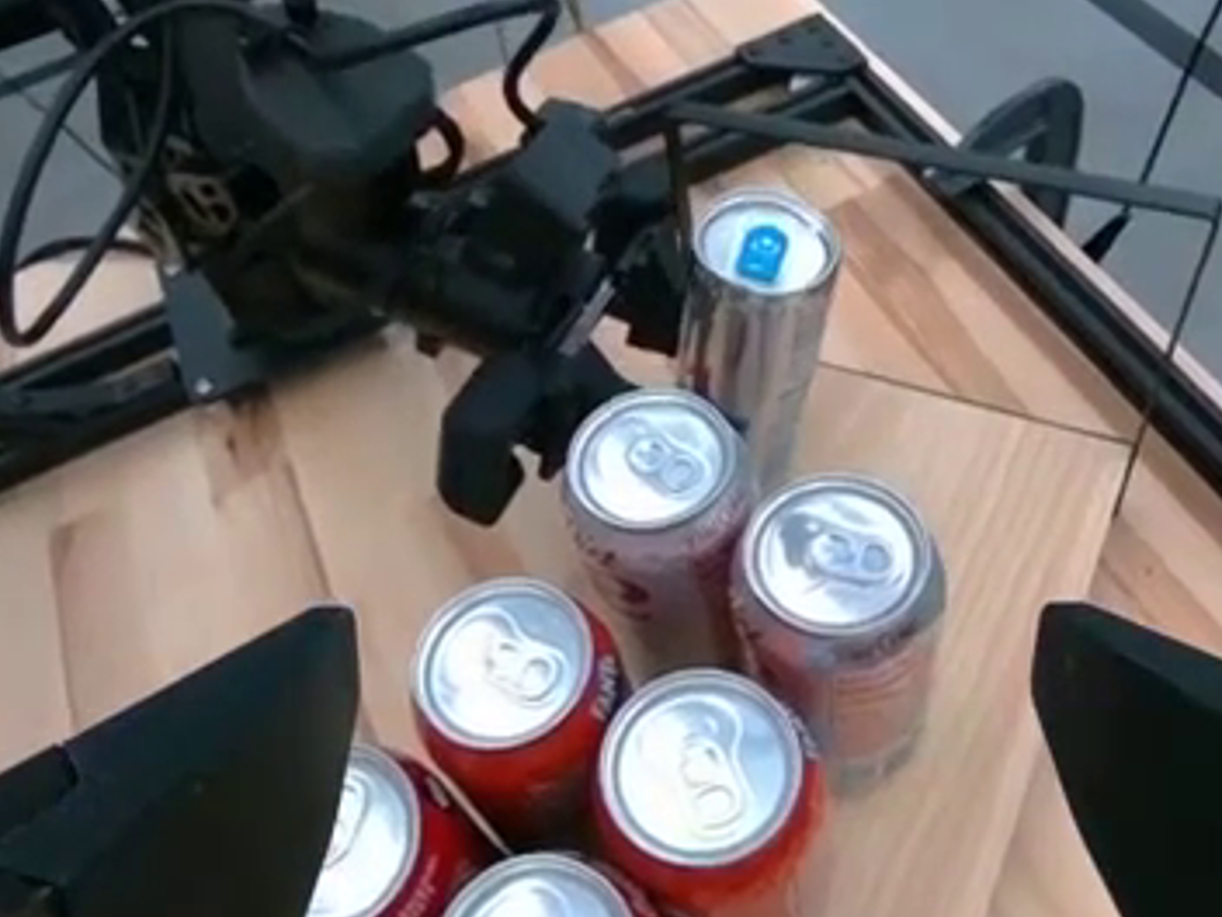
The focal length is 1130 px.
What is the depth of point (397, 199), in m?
0.428
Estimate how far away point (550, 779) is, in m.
0.321
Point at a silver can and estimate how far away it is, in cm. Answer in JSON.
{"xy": [762, 241], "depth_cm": 39.3}
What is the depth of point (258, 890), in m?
0.083
